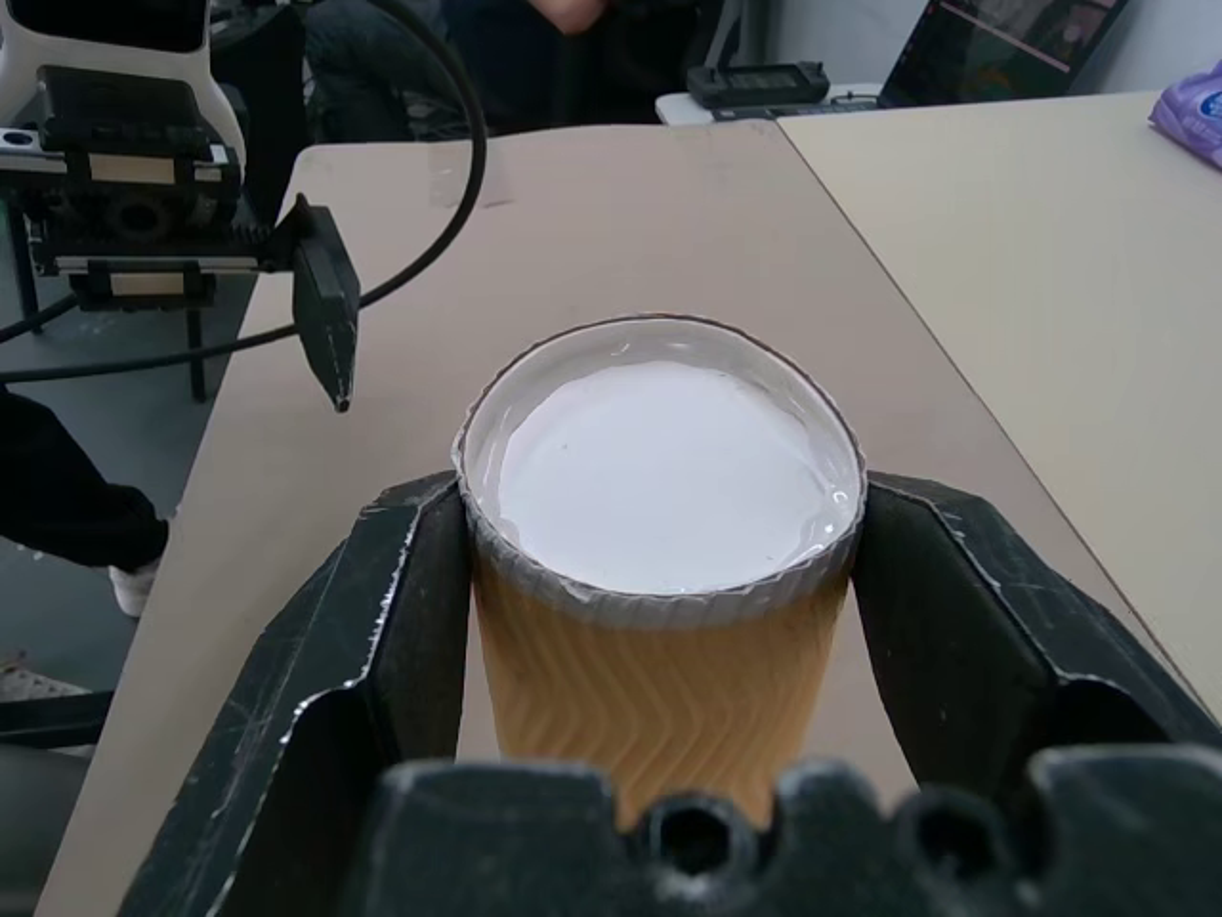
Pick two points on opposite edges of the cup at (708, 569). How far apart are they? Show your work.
Real size: about 4.8 cm
Endpoints: (476, 573), (848, 568)
Apparent size = sqrt((848 - 476)^2 + (573 - 568)^2) = 372 px
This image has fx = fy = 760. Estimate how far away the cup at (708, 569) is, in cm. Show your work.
Depth = focal length * real size / apparent size = 760 * 4.8 / 372 = 9.8 cm
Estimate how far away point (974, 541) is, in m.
0.072
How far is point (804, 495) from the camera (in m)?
0.097
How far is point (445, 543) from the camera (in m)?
0.091
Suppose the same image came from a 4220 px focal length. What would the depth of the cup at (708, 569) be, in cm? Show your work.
Depth = focal length * real size / apparent size = 4220 * 4.8 / 372 = 54.5 cm
